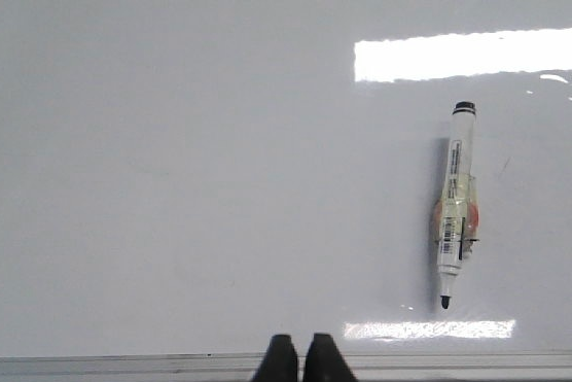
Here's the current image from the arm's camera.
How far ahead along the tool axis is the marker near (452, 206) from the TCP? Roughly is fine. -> 213 millimeters more.
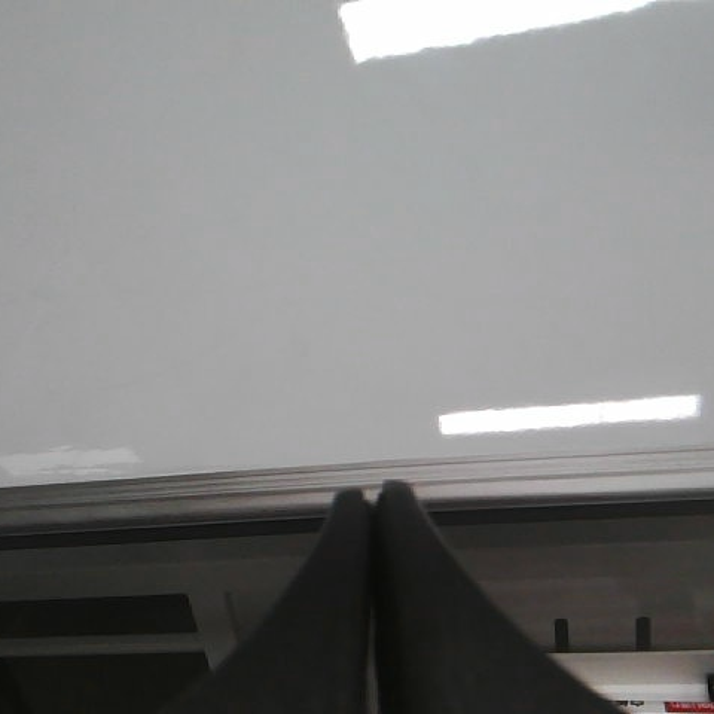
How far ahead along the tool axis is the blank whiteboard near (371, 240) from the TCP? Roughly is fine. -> 221 millimeters more.
